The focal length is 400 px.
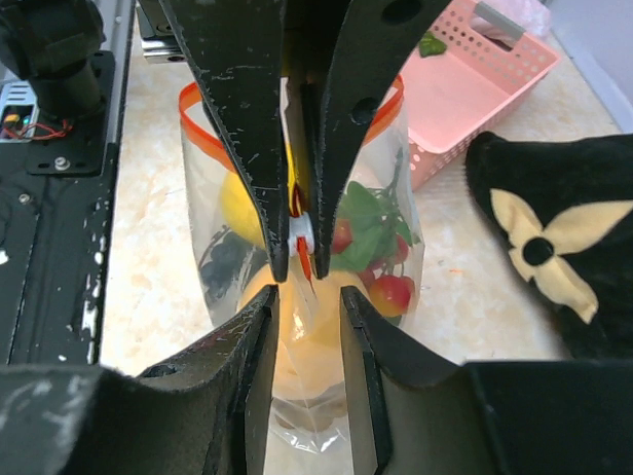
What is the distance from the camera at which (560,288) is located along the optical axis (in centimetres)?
37.8

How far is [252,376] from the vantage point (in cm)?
8.7

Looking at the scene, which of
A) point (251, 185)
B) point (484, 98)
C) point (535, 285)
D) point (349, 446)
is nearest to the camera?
point (251, 185)

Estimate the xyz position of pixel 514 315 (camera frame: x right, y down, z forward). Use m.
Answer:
(0.207, 0.081, 0.417)

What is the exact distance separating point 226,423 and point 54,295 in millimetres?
371

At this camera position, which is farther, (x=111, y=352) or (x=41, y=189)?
(x=41, y=189)

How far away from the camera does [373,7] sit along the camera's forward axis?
0.244ft

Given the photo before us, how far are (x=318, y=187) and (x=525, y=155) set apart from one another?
0.363 m

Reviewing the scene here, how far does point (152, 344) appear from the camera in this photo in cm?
35.3

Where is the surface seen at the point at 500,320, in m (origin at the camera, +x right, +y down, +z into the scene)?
(0.191, 0.085, 0.412)

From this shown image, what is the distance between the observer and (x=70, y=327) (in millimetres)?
349

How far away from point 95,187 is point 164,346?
0.191m

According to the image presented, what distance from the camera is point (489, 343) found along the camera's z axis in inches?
15.64

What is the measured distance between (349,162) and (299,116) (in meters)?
0.020

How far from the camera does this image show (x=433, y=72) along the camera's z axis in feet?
1.962

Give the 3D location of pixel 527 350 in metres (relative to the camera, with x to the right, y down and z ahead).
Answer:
(0.212, 0.113, 0.399)

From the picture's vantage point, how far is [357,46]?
0.084 m

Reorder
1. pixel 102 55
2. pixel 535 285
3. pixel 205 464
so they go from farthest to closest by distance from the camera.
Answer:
1. pixel 102 55
2. pixel 535 285
3. pixel 205 464

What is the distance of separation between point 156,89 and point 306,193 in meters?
0.456

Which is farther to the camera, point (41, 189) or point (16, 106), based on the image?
point (16, 106)

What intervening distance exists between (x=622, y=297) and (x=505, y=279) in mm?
116

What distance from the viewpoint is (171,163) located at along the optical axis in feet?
1.487
